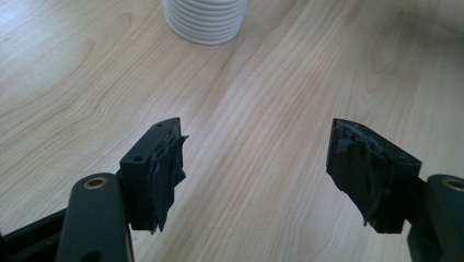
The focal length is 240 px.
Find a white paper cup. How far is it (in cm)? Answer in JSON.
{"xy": [205, 20], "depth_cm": 18.7}
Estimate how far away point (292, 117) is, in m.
0.20
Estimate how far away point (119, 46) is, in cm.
19.4
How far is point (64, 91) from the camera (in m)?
0.17
